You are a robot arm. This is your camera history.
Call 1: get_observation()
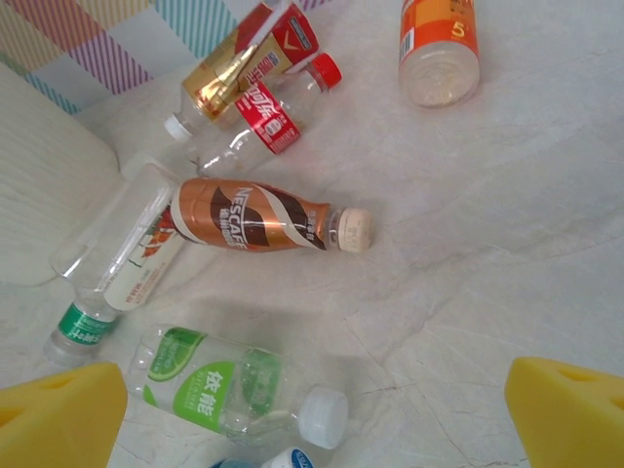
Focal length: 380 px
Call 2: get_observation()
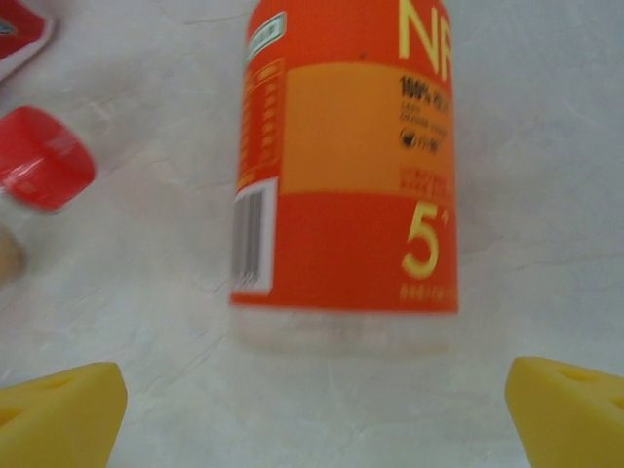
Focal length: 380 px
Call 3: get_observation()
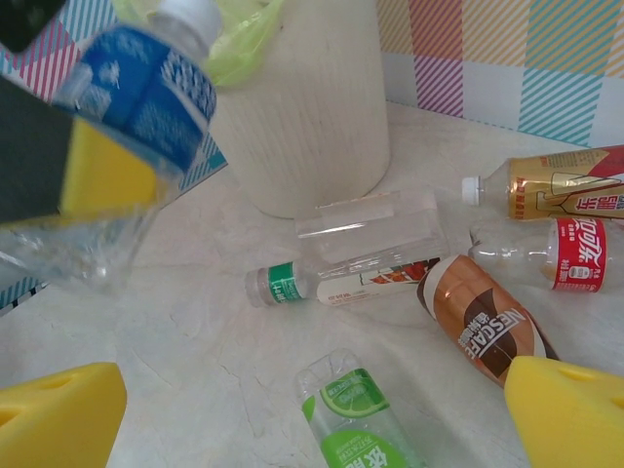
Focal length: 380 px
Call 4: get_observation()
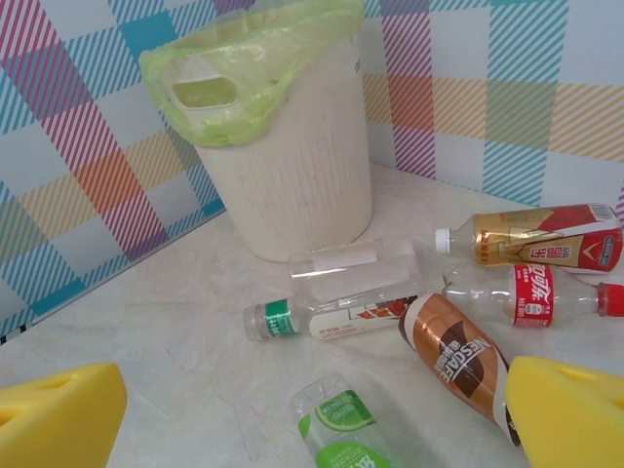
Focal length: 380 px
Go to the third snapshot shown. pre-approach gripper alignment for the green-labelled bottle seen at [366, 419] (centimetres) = 3.7 to the right / 14.9 down
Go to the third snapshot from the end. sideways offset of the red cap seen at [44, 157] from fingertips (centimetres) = 8.0 to the left
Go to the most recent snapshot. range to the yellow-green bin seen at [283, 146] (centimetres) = 43.5
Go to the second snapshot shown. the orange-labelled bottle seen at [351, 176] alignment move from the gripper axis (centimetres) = 0.7 to the right / 4.9 up
